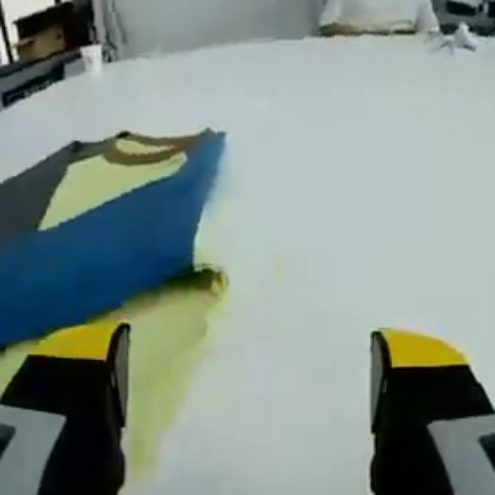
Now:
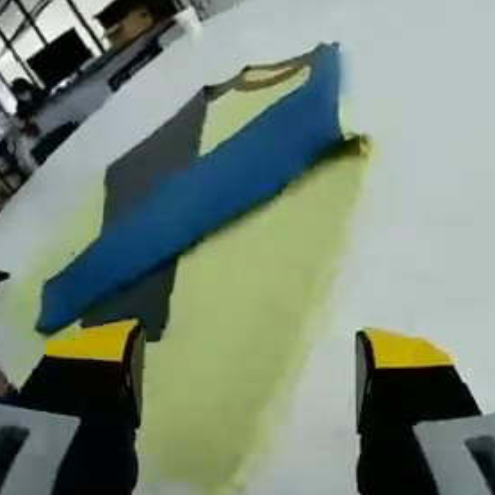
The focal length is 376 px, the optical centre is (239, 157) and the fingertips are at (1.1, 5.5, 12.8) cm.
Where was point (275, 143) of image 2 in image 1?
[119, 245]
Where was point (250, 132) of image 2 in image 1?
[98, 219]
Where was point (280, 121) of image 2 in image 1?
[133, 217]
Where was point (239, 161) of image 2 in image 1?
[77, 254]
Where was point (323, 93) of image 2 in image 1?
[189, 194]
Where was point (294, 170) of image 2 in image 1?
[134, 289]
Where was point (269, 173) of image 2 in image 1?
[105, 284]
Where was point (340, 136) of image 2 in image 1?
[191, 265]
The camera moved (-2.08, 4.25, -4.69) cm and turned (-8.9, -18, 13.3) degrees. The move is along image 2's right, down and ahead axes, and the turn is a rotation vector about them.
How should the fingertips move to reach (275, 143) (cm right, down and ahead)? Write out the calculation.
Match in image 1: (119, 245)
Lens distortion: too large to triangulate
Depth ≈ 31.3 cm
Right of the camera = (x − centre x) × depth ÷ focal length = (275 − 239) × 31.3 ÷ 376 = 3.0 cm
Down from the camera = (y − centre y) × depth ÷ focal length = (143 − 157) × 31.3 ÷ 376 = -1.2 cm
Offset = (right, down, depth) − fingertips = (3.0, -1.2, 31.3) − (1.1, 5.5, 12.8) = (1.9, -6.7, 18.5) cm
Between the fingers? no
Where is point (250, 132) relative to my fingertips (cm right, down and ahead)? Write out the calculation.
Match in image 1: (98, 219)
Lens distortion: too large to triangulate
Depth ≈ 35.8 cm
Right of the camera = (x − centre x) × depth ÷ focal length = (250 − 239) × 35.8 ÷ 376 = 1.0 cm
Down from the camera = (y − centre y) × depth ÷ focal length = (132 − 157) × 35.8 ÷ 376 = -2.4 cm
Offset = (right, down, depth) − fingertips = (1.0, -2.4, 35.8) − (1.1, 5.5, 12.8) = (-0.1, -7.9, 23.0) cm
Between the fingers? no
